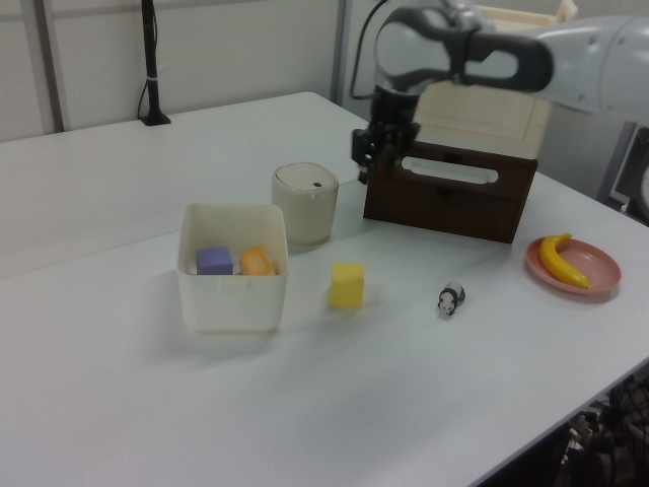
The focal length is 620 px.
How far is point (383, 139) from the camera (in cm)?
102.0
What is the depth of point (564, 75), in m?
0.68
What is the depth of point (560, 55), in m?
0.67
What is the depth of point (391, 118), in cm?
98.5
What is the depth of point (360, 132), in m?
1.00
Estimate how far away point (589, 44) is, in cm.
66.1
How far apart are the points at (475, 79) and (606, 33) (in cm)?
14.8
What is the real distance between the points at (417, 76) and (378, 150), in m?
0.24
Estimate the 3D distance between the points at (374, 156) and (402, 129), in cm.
6.5
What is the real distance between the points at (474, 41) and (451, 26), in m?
0.09
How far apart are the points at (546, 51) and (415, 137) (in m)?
0.41
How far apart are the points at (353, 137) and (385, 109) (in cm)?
7.1
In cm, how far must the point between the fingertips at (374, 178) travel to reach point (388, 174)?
2.8
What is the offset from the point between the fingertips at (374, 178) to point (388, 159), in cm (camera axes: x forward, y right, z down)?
-0.2, 2.5, -3.2
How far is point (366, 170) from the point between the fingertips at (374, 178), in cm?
4.2
